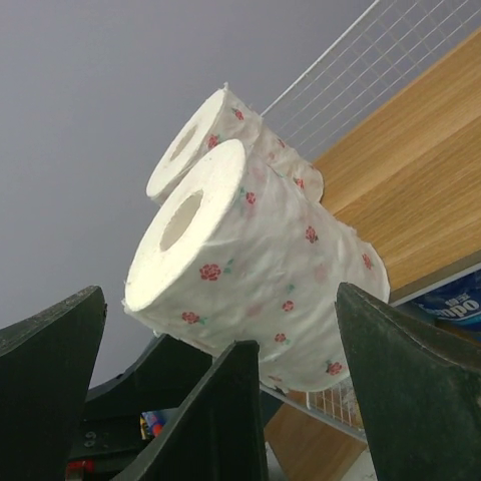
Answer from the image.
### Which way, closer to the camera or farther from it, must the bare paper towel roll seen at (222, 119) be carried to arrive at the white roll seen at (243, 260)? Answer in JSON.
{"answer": "closer"}

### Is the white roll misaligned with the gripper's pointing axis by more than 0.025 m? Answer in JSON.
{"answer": false}

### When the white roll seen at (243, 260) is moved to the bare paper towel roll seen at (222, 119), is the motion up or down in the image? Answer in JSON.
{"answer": "up"}

